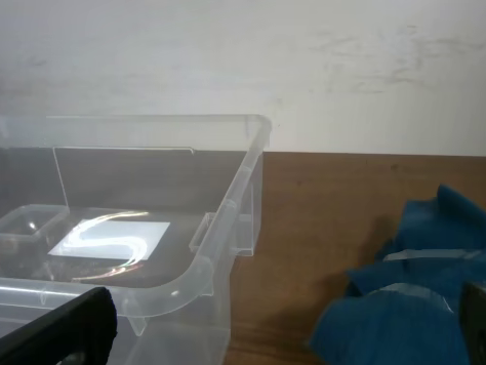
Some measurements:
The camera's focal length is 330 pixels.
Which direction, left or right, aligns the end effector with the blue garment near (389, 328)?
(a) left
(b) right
(b) right
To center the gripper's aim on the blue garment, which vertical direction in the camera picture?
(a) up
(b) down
(b) down
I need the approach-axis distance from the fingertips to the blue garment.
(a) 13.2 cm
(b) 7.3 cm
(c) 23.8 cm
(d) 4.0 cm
(b) 7.3 cm
